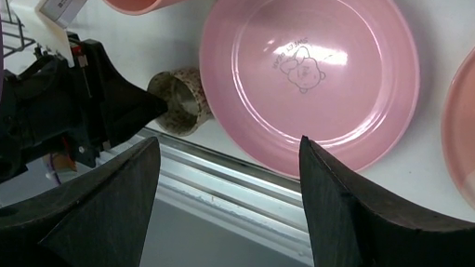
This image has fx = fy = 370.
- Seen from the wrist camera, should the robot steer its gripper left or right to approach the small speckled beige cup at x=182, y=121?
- Left
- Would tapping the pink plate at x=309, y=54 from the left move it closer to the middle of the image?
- No
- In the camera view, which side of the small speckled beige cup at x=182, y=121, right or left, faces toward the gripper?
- Right
